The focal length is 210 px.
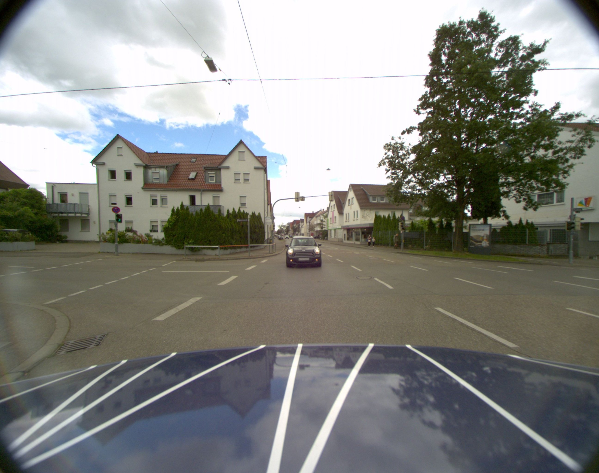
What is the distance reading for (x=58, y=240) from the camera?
2197 cm

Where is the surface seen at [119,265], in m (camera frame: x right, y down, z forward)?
(-9.75, 1.43, 11.34)

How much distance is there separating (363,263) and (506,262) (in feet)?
32.4

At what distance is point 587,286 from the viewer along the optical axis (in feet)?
23.6

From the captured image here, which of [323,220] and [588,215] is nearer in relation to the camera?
[588,215]

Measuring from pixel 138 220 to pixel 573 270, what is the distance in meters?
36.2

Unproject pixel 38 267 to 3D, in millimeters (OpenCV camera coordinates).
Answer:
(-12499, 1343, 10047)

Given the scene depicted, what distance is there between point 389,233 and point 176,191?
26839 millimetres

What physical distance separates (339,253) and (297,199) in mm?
6478

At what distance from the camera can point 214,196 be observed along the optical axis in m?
25.0

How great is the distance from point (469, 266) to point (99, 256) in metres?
22.6

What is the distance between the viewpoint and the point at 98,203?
23651 millimetres

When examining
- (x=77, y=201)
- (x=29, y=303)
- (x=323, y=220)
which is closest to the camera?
(x=29, y=303)

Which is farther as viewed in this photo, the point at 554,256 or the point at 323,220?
the point at 323,220

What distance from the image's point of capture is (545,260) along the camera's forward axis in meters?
16.2

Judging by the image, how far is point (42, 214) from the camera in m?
21.3

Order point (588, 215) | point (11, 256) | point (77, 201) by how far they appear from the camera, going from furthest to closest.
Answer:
point (77, 201)
point (588, 215)
point (11, 256)

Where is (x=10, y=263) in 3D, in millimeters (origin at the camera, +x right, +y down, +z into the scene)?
(-14548, 1235, 10540)

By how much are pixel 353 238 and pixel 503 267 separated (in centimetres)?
2796

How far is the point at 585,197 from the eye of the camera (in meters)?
17.8

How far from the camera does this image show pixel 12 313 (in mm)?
4697

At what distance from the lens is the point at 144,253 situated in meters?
14.7

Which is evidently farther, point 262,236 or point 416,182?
point 262,236
